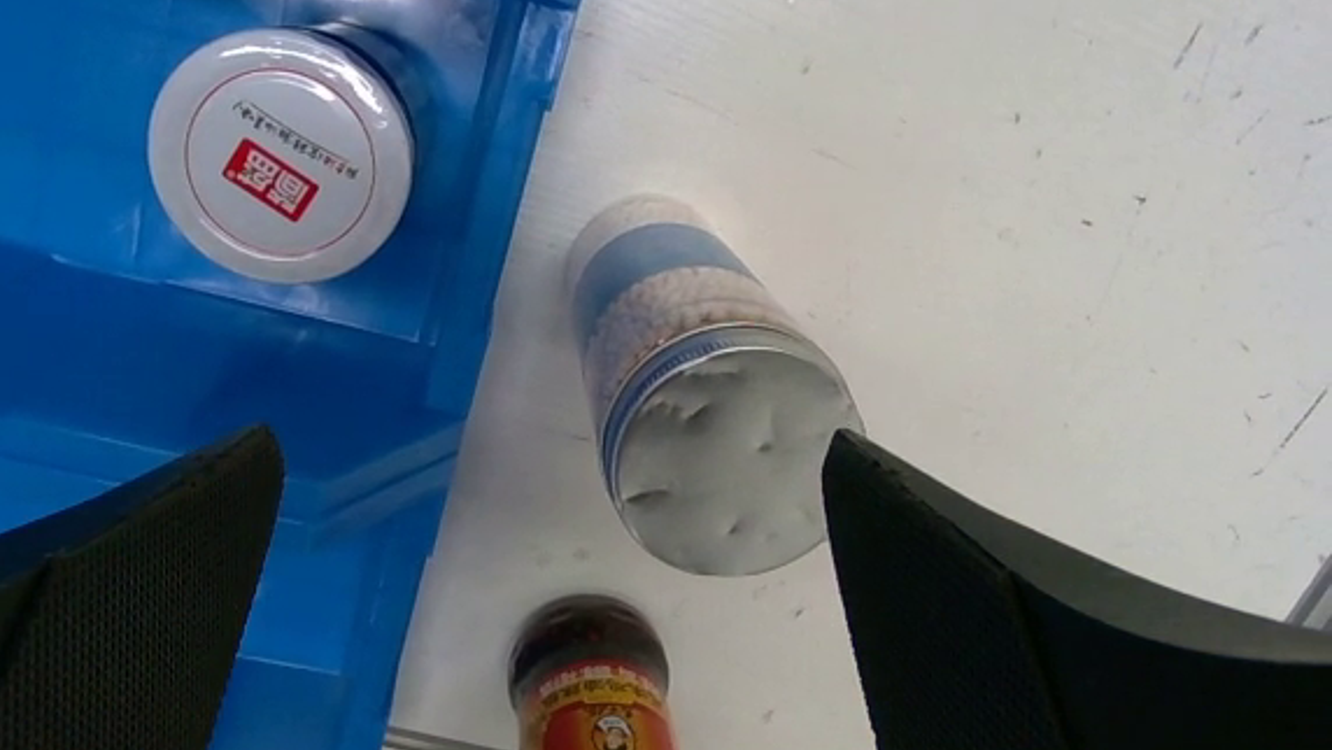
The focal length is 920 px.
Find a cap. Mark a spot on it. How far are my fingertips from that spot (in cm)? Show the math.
Where the fingertips would meet: at (548, 448), depth: about 14.9 cm
Cap: at (278, 136), depth: about 21.3 cm
Ahead = object depth - fingertip depth = 21.3 - 14.9 = 6.4 cm
Right of the fingertips: about -6.6 cm
Down from the fingertips: about -6.6 cm
Total distance = sqrt(ahead^2 + right^2 + down^2) = sqrt(6.4^2 + (-6.6)^2 + (-6.6)^2) = 11.3 cm
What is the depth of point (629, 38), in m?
0.31
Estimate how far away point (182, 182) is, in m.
0.21
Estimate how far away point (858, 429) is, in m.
0.20
